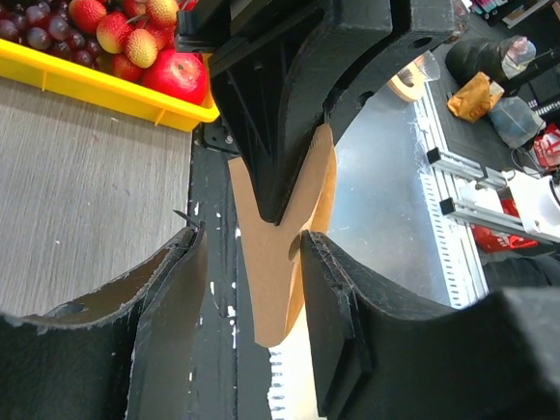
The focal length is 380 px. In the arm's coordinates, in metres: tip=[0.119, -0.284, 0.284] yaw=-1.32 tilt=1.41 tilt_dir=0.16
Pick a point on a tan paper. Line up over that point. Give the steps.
Tan paper: at (270, 245)
Spot straight below the gripper: (117, 331)
Offset right in the image ≈ 0.028 m
Offset up in the image ≈ 0.012 m
Image right, in the arm's axes = (cos(yaw), sin(yaw)) = (cos(-1.32), sin(-1.32)) = (0.248, -0.969)
Image up, in the arm's axes = (-sin(yaw), cos(yaw)) = (0.969, 0.248)
Move = offset right × image right + offset up × image up = 0.028 × (0.248, -0.969) + 0.012 × (0.969, 0.248) = (0.019, -0.024) m
Target = tip + move = (0.119, -0.284) + (0.019, -0.024) = (0.138, -0.308) m
Distance to move = √(0.019² + (-0.024)²) = 0.031 m
Lined up before the move (within 0.02 m)? 0.031 ≥ 0.02, so no
